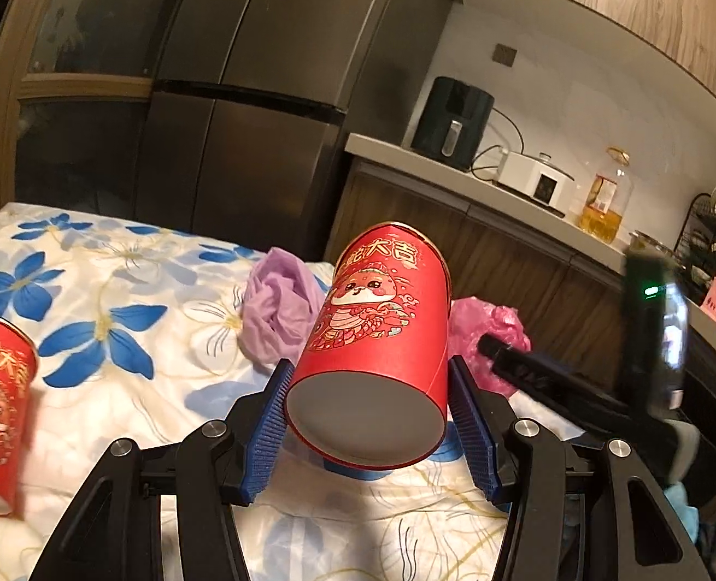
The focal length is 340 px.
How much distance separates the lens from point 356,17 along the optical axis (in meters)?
0.55

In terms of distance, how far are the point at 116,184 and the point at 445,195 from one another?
1.10 meters

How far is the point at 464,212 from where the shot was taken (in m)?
0.76

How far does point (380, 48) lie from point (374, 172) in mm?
335

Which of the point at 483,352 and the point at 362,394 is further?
the point at 483,352

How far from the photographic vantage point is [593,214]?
913 mm

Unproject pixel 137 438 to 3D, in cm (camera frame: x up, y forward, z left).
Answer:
(-7.7, 13.2, 11.5)

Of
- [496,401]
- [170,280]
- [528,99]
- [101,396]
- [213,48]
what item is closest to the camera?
[496,401]

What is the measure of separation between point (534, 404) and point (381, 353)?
0.28 metres

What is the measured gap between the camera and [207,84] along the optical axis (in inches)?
28.37

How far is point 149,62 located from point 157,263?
3.505 ft

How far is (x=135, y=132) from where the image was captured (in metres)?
0.88

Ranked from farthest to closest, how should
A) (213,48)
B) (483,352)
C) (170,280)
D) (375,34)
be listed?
(213,48)
(375,34)
(170,280)
(483,352)

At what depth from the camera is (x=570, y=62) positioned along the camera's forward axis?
89.5 cm

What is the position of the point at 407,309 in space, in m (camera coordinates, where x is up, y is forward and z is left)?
(-0.006, 0.107, -0.016)

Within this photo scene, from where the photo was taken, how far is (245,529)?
116 mm

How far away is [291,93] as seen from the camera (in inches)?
25.98

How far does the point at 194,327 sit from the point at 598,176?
1239 mm

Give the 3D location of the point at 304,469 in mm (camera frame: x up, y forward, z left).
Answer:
(-94, 156, 29)

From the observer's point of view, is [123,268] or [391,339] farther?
[123,268]

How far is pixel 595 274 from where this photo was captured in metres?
0.69

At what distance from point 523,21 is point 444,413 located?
1503 millimetres

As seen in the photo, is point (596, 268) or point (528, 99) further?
point (528, 99)
